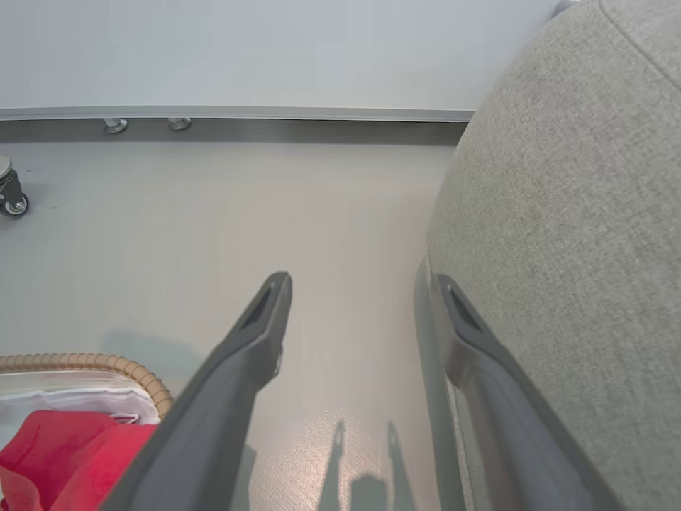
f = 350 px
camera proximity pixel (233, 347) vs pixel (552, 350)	pixel (233, 347)
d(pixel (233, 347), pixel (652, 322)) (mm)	125
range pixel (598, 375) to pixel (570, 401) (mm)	17
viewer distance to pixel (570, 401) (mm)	128
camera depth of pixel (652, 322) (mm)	105
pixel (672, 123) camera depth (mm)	115
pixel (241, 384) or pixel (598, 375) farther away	pixel (598, 375)
